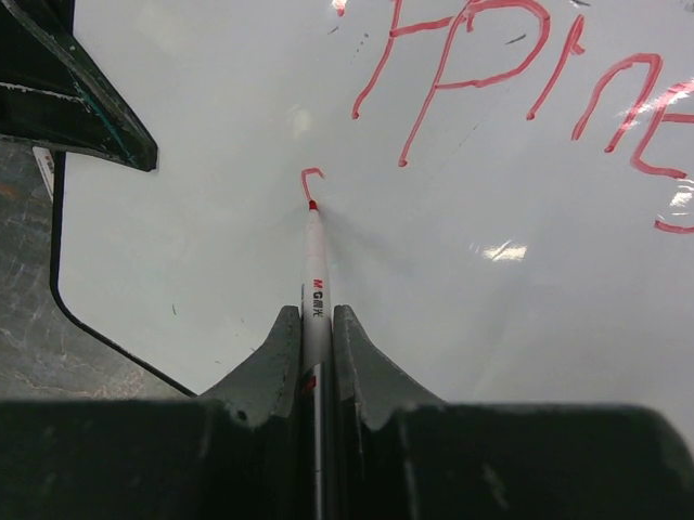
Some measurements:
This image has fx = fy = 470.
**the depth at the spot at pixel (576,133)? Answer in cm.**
Around 14.8cm

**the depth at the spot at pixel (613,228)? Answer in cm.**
Around 15.8cm

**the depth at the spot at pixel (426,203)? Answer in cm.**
Around 17.4cm

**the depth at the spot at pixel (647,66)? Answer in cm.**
Around 13.4cm

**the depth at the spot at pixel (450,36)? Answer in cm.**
Around 14.6cm

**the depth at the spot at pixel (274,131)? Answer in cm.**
Around 17.9cm

